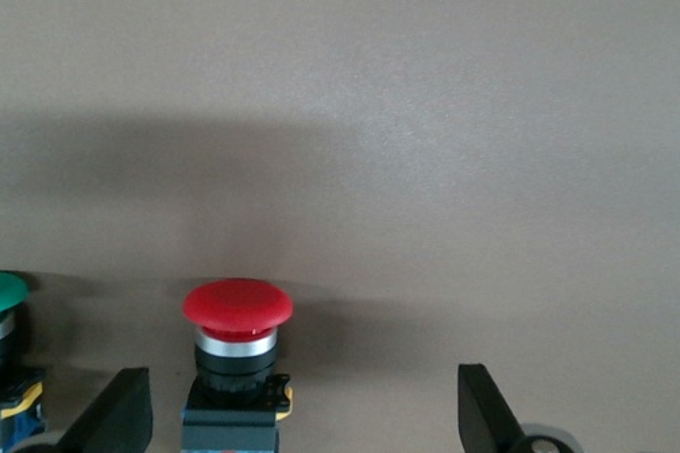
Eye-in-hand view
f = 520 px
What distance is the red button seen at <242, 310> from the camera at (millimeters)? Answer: 182 millimeters
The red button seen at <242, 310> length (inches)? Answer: 1.5 inches
